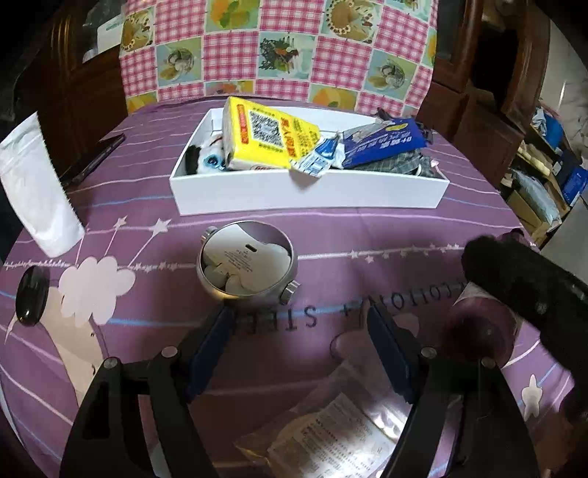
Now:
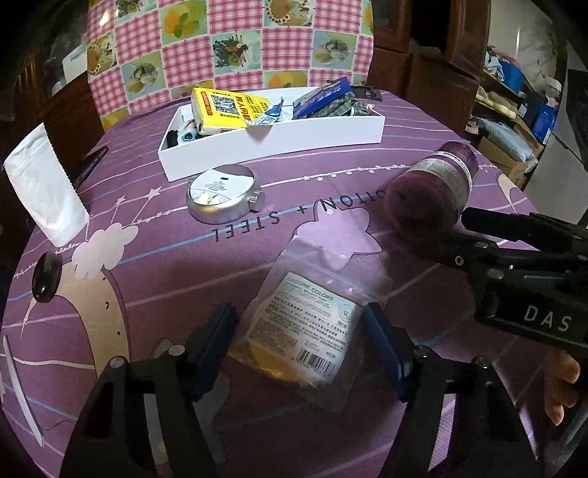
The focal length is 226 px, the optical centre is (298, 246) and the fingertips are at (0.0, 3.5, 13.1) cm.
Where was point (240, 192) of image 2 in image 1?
[269, 282]
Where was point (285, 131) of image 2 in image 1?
[337, 184]
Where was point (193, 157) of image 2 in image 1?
[214, 193]
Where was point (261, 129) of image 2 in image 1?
[309, 177]
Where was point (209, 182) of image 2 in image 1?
[231, 249]
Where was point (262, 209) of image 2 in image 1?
[296, 301]
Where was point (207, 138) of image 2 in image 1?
[236, 173]
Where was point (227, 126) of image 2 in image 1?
[265, 163]
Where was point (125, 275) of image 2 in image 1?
[116, 343]
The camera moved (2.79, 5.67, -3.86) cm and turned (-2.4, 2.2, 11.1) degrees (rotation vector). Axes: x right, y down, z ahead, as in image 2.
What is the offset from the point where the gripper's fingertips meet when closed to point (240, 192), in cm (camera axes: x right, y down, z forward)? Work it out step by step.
In image 1: (269, 282)
Lens distortion: small
Without the rotation = (269, 282) rotated by (2.4, -2.2, -11.1) degrees = (267, 278)
Parallax in y = 278 - 192 = 86 px
Pixels from centre = 278 - 246 = 32 px
Depth = (focal length × move down - pixels from centre × move ahead) / parallax = (226 × 5.67 - 32 × (-3.86)) / 86 = (1281.42 - (-123.52)) / 86 = 1404.94 / 86 = 16.3 cm
Right of the camera ≈ -4.4 cm
Down from the camera ≈ -4.1 cm
From the fingertips = (right, down, depth) - fingertips = (-4.4, -4.1, 16.3) - (0.0, 3.5, 13.1) = (-4.4, -7.6, 3.2) cm
Is that point where the fingertips would close? no
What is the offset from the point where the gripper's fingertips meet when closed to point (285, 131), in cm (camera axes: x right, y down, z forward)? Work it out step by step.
In image 1: (337, 184)
Lens distortion: too large to triangulate
Depth ≈ 21.4 cm
Right of the camera ≈ -1.4 cm
Down from the camera ≈ -12.0 cm
From the fingertips = (right, down, depth) - fingertips = (-1.4, -12.0, 21.4) - (0.0, 3.5, 13.1) = (-1.4, -15.5, 8.3) cm
Is that point where the fingertips would close? no
